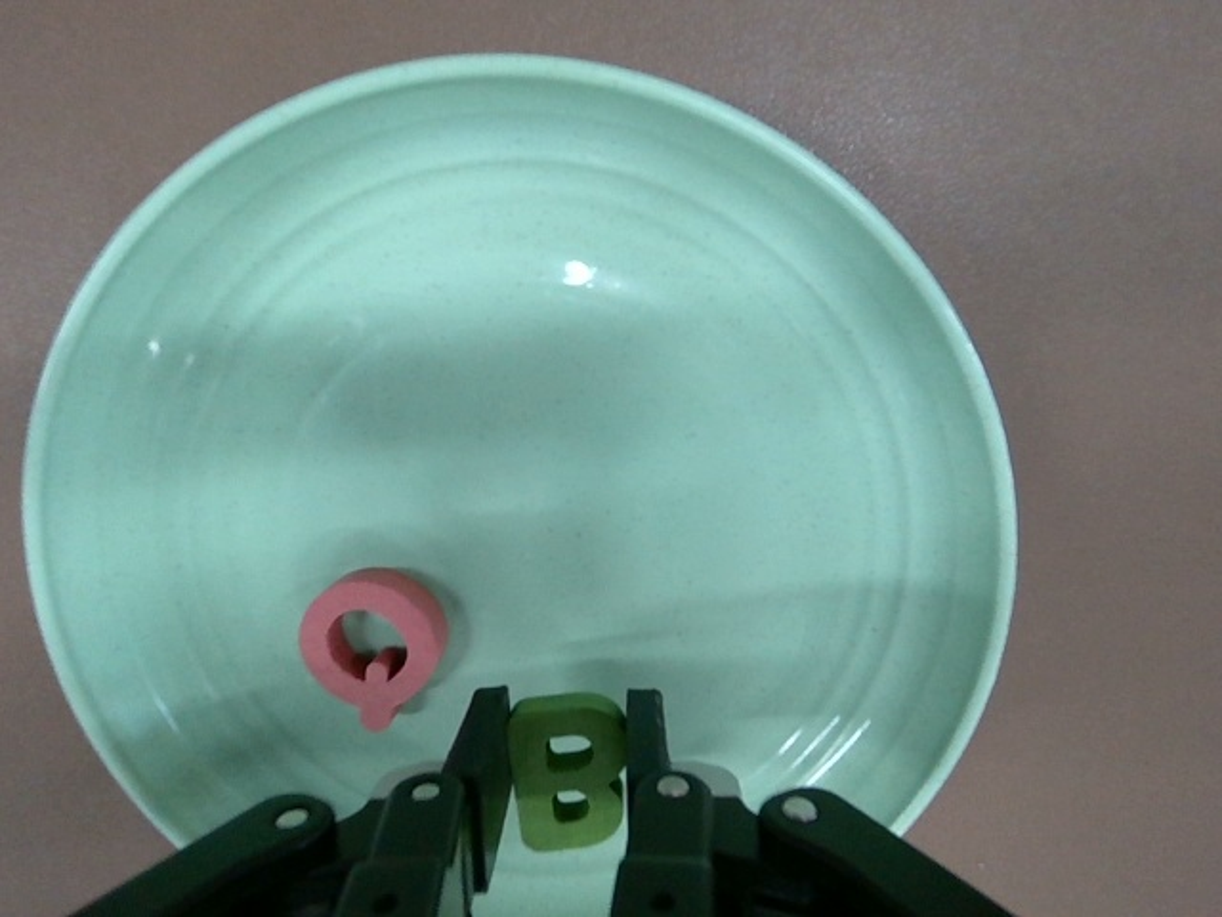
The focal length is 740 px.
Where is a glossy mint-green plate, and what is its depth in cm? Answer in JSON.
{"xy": [531, 333], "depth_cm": 15.7}
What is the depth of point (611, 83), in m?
0.12
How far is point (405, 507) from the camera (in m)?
0.17
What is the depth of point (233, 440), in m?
0.16
